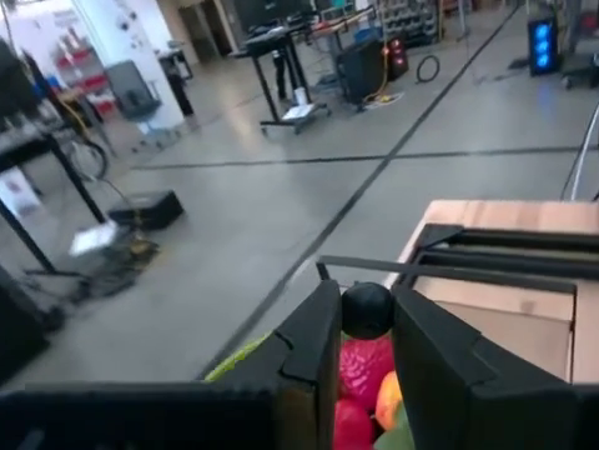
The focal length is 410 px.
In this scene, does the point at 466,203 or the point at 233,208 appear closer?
the point at 466,203

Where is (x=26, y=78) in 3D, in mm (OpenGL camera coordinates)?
(-1697, 915, -2636)

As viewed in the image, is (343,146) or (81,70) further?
(81,70)

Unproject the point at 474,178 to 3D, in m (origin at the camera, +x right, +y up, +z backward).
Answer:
(1.108, 0.295, -2.478)

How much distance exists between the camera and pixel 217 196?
3.505 meters

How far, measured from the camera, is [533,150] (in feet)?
8.309

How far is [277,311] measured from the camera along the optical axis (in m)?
1.999

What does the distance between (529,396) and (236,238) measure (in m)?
2.773

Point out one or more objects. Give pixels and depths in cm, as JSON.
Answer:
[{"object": "dark berry", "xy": [366, 306], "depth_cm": 9.6}]

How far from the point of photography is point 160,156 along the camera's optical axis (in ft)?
16.225

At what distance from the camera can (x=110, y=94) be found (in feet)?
15.822

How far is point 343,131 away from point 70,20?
10.357 feet

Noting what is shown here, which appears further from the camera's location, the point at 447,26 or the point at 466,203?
the point at 447,26

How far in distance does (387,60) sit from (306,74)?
3.213ft

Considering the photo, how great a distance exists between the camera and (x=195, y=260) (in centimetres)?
270.6

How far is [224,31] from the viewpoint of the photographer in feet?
19.026

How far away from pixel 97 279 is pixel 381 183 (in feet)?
6.719

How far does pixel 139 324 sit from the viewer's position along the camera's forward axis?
90.17 inches
